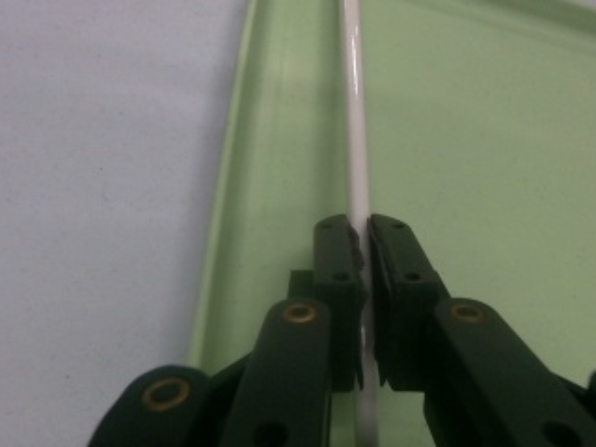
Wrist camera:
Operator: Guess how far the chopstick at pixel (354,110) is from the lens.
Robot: roughly 13.7cm
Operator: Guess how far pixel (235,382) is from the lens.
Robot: roughly 6.3cm
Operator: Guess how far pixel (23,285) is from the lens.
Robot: roughly 10.0cm
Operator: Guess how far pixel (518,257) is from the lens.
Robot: roughly 13.6cm
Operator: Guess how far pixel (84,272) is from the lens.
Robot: roughly 10.4cm
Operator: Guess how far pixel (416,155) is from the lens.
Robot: roughly 14.2cm
